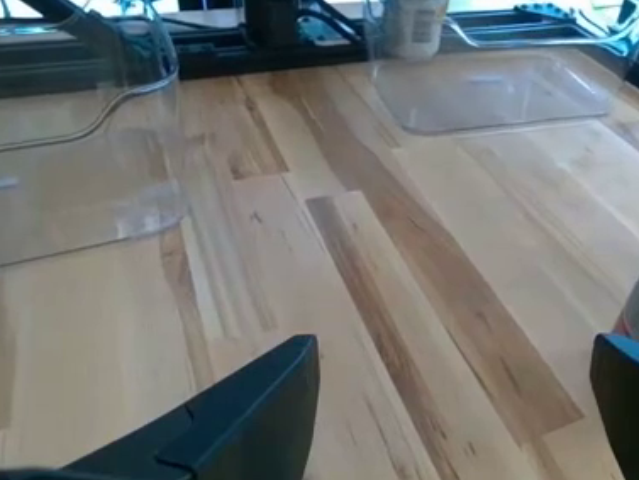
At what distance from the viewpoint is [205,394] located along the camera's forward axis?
81mm

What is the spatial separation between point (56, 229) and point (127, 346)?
0.122 m

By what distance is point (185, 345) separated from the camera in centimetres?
32.0

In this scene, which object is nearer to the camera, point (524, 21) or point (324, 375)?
point (324, 375)

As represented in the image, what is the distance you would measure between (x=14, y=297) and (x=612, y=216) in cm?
41.2

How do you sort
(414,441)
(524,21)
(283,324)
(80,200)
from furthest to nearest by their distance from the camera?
(524,21) → (80,200) → (283,324) → (414,441)

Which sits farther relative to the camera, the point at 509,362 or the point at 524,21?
the point at 524,21

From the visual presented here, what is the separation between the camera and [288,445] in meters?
0.088

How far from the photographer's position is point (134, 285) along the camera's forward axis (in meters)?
0.357

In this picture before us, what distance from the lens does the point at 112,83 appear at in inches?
21.60

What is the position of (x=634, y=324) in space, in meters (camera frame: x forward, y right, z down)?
(0.248, 0.155, 0.042)

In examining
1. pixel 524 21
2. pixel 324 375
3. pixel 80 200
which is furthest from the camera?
pixel 524 21

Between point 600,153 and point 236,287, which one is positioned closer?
point 236,287

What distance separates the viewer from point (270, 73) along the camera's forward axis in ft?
1.933

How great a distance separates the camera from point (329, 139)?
489 millimetres

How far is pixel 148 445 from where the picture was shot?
6.6cm

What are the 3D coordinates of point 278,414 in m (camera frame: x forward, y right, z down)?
(0.083, -0.006, 0.026)

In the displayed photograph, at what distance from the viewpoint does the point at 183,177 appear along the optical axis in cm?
44.6

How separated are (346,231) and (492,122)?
0.211 m

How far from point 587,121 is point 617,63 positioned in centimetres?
7.2

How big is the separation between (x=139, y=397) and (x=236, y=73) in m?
0.382

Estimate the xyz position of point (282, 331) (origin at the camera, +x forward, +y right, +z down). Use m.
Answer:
(0.326, -0.020, 0.053)

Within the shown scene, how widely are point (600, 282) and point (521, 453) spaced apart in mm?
149
